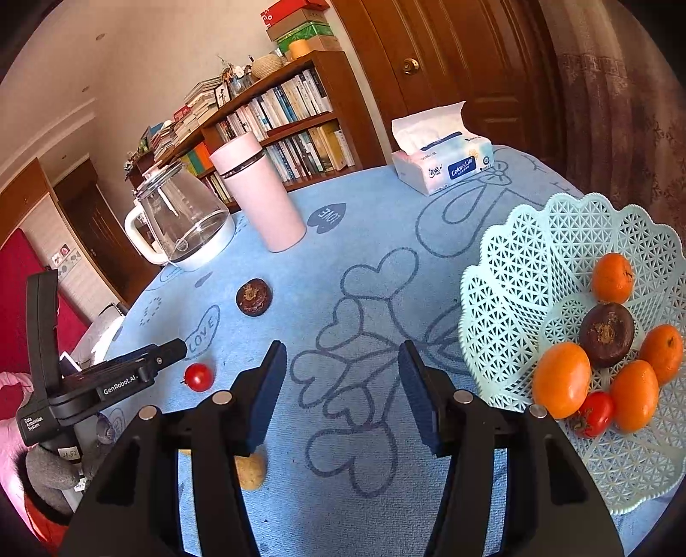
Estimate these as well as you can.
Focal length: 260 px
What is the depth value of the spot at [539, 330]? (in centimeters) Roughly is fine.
14cm
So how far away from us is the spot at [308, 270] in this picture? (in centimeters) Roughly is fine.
30cm
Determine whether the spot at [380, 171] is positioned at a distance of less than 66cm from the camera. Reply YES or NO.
YES
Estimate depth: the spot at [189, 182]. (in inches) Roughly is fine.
15in
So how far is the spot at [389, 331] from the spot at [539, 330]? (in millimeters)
115mm
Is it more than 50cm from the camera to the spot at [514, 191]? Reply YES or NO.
NO
